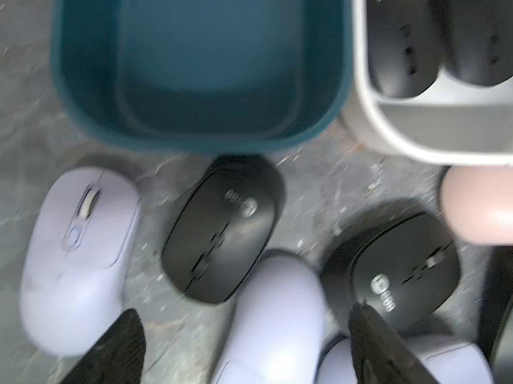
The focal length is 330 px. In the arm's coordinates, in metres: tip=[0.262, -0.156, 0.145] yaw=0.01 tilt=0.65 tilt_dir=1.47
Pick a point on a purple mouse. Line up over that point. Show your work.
Purple mouse: pixel (263, 374)
Going straight down, the gripper lands at: (234, 266)
Offset right in the picture: about 0.017 m
Offset up in the picture: about -0.056 m
Picture right, in the arm's axes = (cos(yaw), sin(yaw)) = (cos(0.01), sin(0.01)) = (1.000, 0.010)
Picture up, in the arm's axes = (-sin(yaw), cos(yaw)) = (-0.010, 1.000)
Move = offset right * picture right + offset up * picture up = 0.017 * (1.000, 0.010) + (-0.056) * (-0.010, 1.000) = (0.018, -0.056) m
Goal = tip + move = (0.262, -0.156) + (0.018, -0.056) = (0.280, -0.212) m
Length of the move = sqrt(0.018^2 + (-0.056)^2) = 0.059 m
Lined up to begin with (within 0.02 m)? 0.059 >= 0.02, so no
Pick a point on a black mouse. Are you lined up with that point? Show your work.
Black mouse: pixel (220, 229)
Going straight down, the gripper lands at: (234, 266)
Offset right in the picture: about -0.009 m
Offset up in the picture: about 0.022 m
Picture right, in the arm's axes = (cos(yaw), sin(yaw)) = (cos(0.01), sin(0.01)) = (1.000, 0.010)
Picture up, in the arm's axes = (-sin(yaw), cos(yaw)) = (-0.010, 1.000)
Move = offset right * picture right + offset up * picture up = -0.009 * (1.000, 0.010) + 0.022 * (-0.010, 1.000) = (-0.009, 0.022) m
Goal = tip + move = (0.262, -0.156) + (-0.009, 0.022) = (0.253, -0.134) m
Length of the move = sqrt((-0.009)^2 + 0.022^2) = 0.024 m
Lined up (within 0.02 m)? 0.024 >= 0.02, so no
